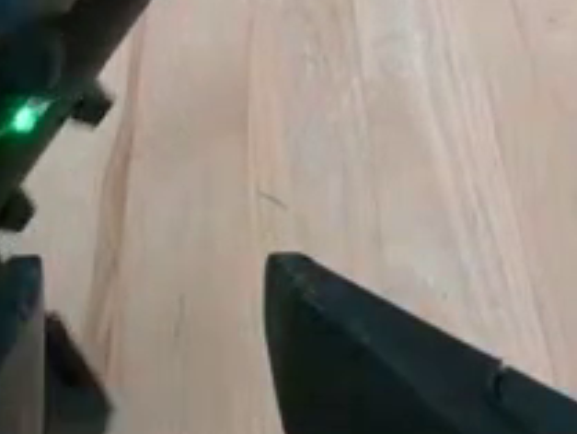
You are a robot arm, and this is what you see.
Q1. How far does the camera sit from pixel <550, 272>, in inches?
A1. 13.0 inches

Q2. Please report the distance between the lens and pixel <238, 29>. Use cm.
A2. 40.4 centimeters

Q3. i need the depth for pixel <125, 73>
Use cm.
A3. 38.6 centimeters

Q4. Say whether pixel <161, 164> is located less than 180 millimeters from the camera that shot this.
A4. no

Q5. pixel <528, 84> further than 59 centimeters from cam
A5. no

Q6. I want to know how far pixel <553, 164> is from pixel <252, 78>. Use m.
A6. 0.118 meters

